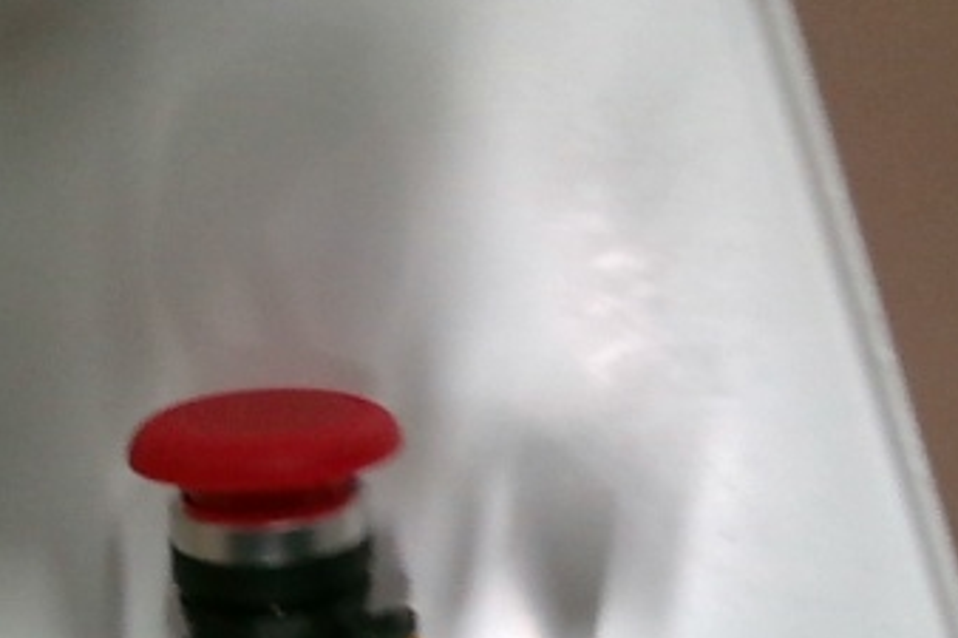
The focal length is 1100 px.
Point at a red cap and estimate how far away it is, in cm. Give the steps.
Location: (259, 457)
Edge pixels: (131, 456), (386, 456)
Span in pixels = 386 − 131 = 255 px
Real span ≈ 3.9 cm
Depth = focal length × real span ÷ span in pixels = 1100 × 3.9 ÷ 255 = 16.8 cm
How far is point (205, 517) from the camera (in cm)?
16.7
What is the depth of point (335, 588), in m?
0.170
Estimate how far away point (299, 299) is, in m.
0.187
